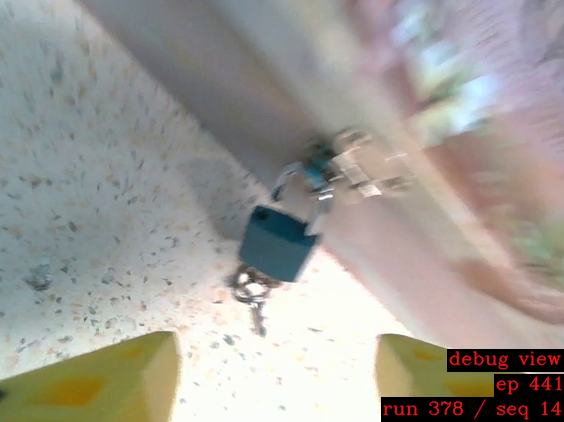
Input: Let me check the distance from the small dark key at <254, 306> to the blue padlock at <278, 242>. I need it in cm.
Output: 4.4 cm.
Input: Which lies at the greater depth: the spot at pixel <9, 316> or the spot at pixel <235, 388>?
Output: The spot at pixel <235, 388>.
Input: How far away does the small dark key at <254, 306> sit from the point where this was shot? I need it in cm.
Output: 16.0 cm.
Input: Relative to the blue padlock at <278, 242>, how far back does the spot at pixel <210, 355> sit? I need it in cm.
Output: 2.1 cm.
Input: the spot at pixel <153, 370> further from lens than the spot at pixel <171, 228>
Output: No.
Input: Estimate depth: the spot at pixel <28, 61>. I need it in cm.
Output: 13.1 cm.
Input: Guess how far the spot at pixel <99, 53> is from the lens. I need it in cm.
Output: 14.1 cm.
